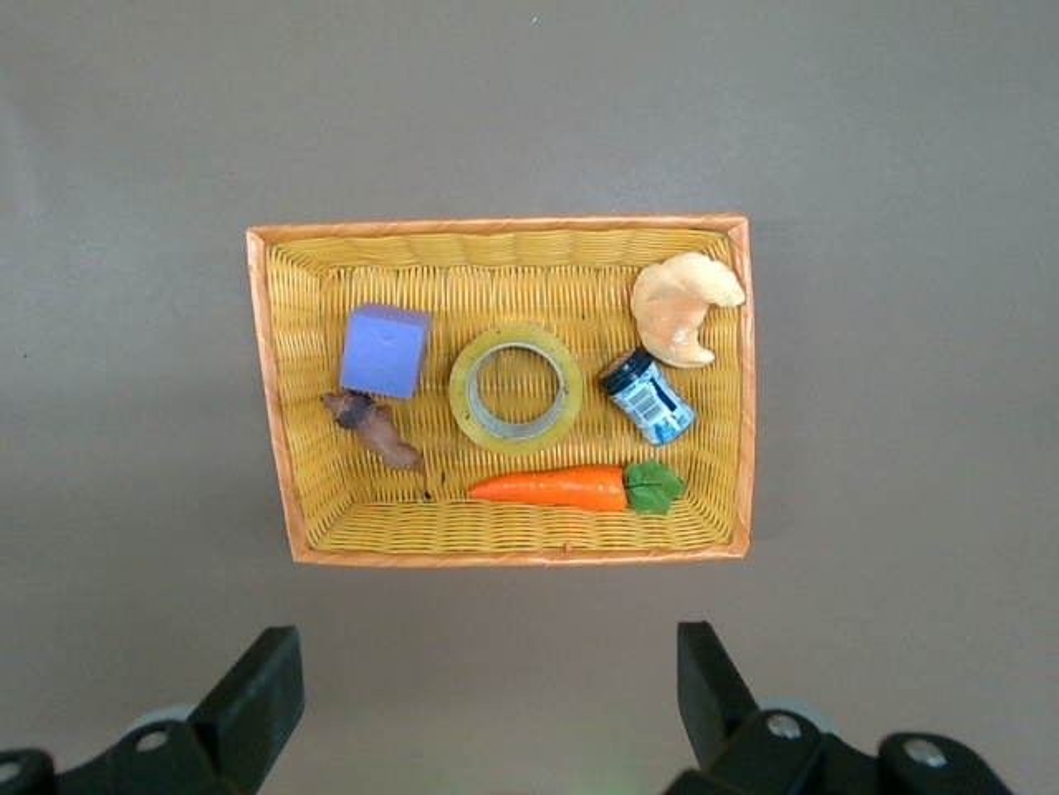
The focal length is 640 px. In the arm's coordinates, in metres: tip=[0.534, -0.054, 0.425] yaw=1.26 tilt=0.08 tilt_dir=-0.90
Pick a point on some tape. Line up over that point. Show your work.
Tape: pixel (513, 388)
Going straight down, the gripper lands at: (536, 381)
Error right in the image ≈ -0.021 m
Error up in the image ≈ -0.006 m
Image right, in the arm's axes = (cos(yaw), sin(yaw)) = (cos(1.26), sin(1.26)) = (0.306, 0.952)
Image up, in the arm's axes = (-sin(yaw), cos(yaw)) = (-0.952, 0.306)
Move = error right × image right + error up × image up = -0.021 × (0.306, 0.952) + (-0.006) × (-0.952, 0.306) = (-0.001, -0.022) m
Target = tip + move = (0.534, -0.054) + (-0.001, -0.022) = (0.533, -0.076) m
Length of the move = √((-0.001)² + (-0.022)²) = 0.022 m
Lined up before moving (within 0.02 m)? 0.022 ≥ 0.02, so no
